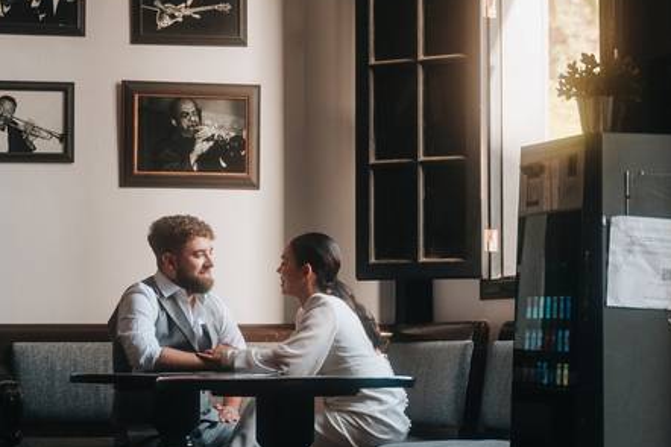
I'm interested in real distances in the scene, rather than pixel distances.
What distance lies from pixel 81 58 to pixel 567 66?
2966mm

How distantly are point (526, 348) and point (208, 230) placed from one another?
1.68m

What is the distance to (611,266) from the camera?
14.8 ft

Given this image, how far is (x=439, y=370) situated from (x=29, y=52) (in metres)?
2.31

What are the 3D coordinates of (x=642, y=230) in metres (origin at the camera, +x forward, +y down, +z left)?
(4.58, 0.02, -0.86)

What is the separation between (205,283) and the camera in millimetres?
6072

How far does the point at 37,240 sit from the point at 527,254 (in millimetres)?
2982

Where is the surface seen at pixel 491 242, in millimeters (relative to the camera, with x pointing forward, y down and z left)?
(6712, 78, -637)

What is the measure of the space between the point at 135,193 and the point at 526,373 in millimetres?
2940

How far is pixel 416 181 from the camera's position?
6.93m

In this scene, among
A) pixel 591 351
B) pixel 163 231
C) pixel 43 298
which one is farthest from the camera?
pixel 43 298

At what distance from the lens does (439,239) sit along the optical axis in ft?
22.4

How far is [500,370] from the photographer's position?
6.24m

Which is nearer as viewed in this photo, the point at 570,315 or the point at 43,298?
the point at 570,315

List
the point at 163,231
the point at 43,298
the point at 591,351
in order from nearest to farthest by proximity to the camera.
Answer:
the point at 591,351, the point at 163,231, the point at 43,298

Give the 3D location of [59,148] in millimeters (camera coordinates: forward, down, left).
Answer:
(7238, -331, 1210)

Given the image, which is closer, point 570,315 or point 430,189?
point 570,315

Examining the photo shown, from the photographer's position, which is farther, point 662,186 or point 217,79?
point 217,79

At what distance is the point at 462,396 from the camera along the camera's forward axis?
6.47 meters

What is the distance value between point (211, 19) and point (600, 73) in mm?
2906

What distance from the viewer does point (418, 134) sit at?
692cm

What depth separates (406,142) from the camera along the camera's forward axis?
6.97 meters

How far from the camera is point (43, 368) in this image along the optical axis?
6806 millimetres
